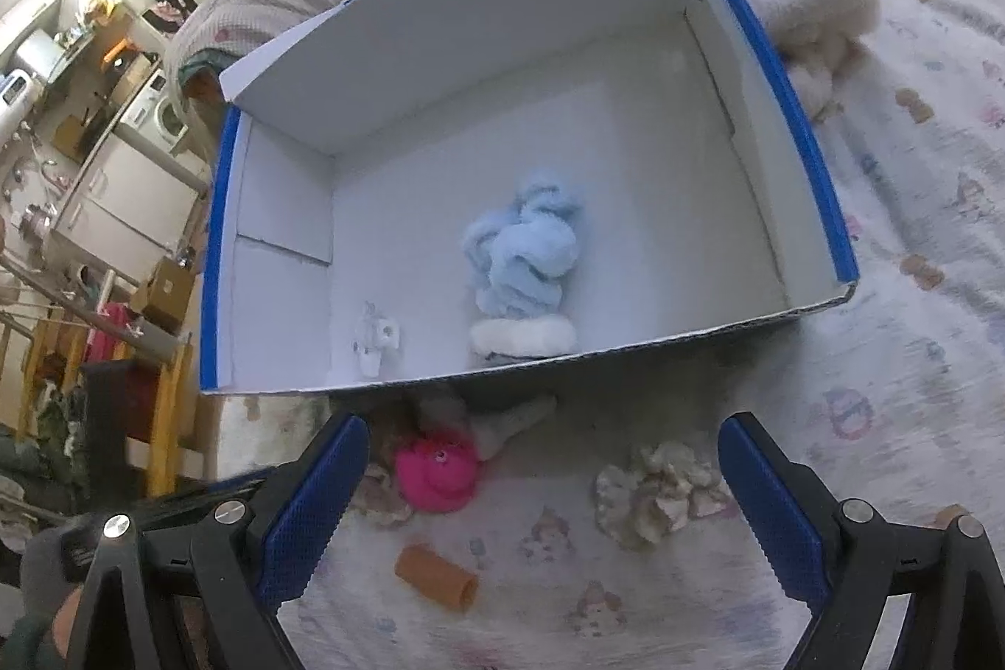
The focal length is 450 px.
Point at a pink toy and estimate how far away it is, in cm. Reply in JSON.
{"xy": [437, 468], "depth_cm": 21.3}
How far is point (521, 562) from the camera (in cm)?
20.9
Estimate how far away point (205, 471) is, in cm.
114.4
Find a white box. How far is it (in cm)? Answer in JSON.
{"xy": [580, 38], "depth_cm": 28.3}
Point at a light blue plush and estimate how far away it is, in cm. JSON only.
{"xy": [522, 248], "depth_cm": 21.8}
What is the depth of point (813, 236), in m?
0.129
